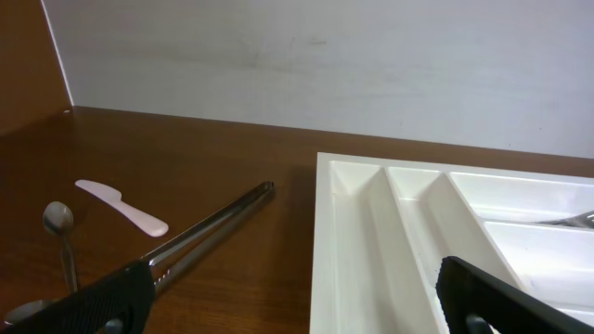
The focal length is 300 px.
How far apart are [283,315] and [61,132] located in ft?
1.759

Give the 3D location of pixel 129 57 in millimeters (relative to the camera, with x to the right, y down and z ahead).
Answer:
(-335, -220, 592)

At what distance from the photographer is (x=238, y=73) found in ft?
1.921

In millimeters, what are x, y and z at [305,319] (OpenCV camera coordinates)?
(6, 133, 262)

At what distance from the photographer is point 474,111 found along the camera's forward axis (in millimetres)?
572

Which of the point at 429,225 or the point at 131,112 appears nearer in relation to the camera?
the point at 429,225

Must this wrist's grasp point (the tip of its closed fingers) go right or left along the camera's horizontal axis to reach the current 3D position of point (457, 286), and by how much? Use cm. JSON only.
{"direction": "right", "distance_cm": 4.6}

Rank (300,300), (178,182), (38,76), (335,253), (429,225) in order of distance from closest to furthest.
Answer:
(300,300) < (335,253) < (429,225) < (178,182) < (38,76)

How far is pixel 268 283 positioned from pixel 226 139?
33.0 cm

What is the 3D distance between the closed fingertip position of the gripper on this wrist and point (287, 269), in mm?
225

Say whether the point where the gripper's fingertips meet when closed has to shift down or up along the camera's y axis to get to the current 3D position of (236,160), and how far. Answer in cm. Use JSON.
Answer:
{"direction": "up", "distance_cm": 4.7}

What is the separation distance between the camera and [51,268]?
0.289 m

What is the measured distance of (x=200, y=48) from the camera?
0.571m

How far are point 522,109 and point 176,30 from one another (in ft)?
2.178

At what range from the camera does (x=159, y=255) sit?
30.7 cm

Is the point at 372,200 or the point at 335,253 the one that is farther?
the point at 372,200

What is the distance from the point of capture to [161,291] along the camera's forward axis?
0.902 ft

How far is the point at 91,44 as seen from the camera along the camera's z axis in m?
0.588

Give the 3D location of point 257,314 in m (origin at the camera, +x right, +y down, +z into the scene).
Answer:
(-0.036, 0.128, 0.264)

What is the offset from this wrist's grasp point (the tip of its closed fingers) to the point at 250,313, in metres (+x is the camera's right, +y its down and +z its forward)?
(-0.042, 0.094, 0.169)

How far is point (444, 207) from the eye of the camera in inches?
15.26

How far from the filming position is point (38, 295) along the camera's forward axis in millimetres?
264

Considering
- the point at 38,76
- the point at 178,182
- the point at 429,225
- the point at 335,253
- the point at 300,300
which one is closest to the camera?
the point at 300,300

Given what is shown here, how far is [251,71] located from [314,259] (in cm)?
43.1

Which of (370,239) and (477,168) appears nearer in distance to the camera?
(370,239)

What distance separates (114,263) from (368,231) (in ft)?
0.920

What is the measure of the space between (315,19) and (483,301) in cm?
54.2
